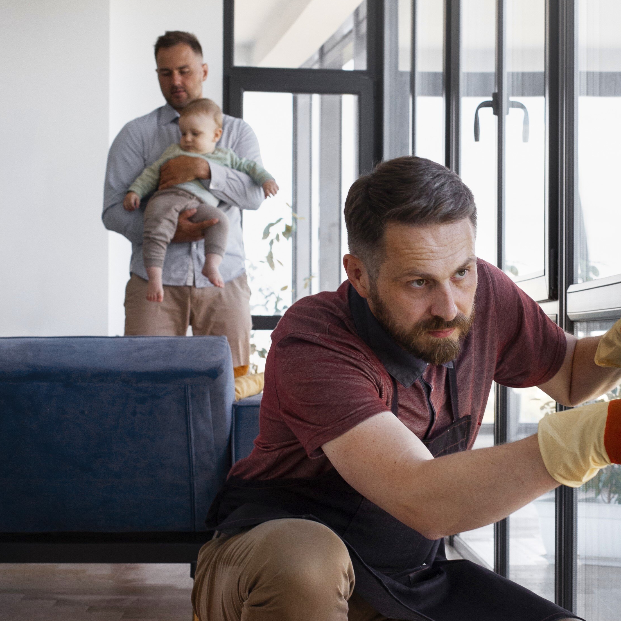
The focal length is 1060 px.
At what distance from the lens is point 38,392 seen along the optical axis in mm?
2742

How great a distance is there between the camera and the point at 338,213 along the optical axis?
6.24 meters

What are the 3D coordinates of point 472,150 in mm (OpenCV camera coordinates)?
(559, -545, 3682)

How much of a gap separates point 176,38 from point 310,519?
2.90 m

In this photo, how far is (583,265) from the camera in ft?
7.13

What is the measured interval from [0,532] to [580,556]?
5.02 ft

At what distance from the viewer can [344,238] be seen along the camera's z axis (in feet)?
20.4

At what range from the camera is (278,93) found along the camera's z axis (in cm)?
618

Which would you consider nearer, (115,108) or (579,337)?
(579,337)

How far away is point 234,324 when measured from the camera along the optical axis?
4.27 m

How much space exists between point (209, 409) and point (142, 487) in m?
0.28

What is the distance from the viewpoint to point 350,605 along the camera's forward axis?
166 cm

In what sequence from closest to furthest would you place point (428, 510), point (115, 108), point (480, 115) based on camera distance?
1. point (428, 510)
2. point (480, 115)
3. point (115, 108)

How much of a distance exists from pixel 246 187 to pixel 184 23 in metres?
2.28

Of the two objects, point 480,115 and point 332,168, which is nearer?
point 480,115

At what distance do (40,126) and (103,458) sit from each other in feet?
12.3

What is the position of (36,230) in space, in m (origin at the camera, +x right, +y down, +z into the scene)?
(-1.50, -0.43, 6.08)

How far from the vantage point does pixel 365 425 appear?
1.43 m

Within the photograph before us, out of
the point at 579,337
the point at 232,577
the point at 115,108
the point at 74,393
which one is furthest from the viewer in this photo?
the point at 115,108

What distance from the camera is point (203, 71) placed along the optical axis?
167 inches

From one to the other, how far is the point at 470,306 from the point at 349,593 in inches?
18.2

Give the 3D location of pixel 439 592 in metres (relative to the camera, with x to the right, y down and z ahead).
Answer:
(0.20, 0.44, 1.64)

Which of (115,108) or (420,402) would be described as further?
(115,108)
